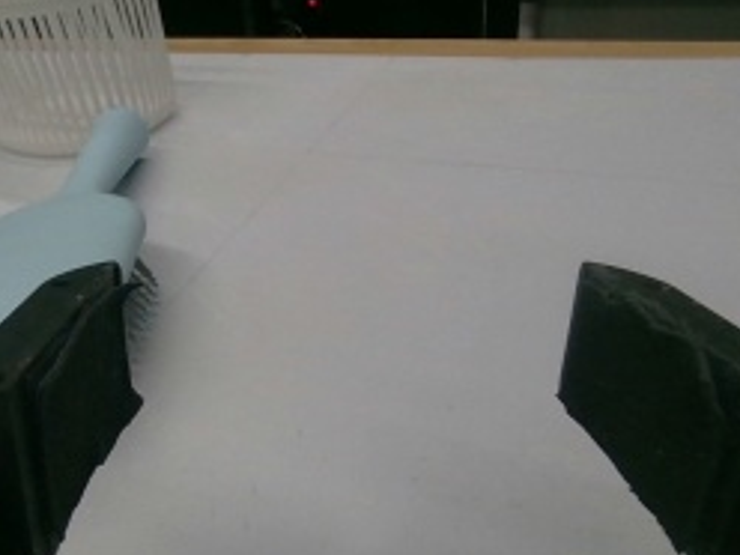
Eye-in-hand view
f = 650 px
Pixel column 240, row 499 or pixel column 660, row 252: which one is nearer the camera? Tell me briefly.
Pixel column 240, row 499.
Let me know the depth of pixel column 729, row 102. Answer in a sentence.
I'd estimate 13.8 inches.
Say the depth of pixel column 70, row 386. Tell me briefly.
Depth: 2.9 inches.
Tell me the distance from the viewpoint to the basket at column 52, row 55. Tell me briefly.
Around 12.7 inches.
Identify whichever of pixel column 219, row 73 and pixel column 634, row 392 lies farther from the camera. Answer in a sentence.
Pixel column 219, row 73 lies farther out.
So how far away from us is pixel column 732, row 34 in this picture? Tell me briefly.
Depth: 60.7 inches.
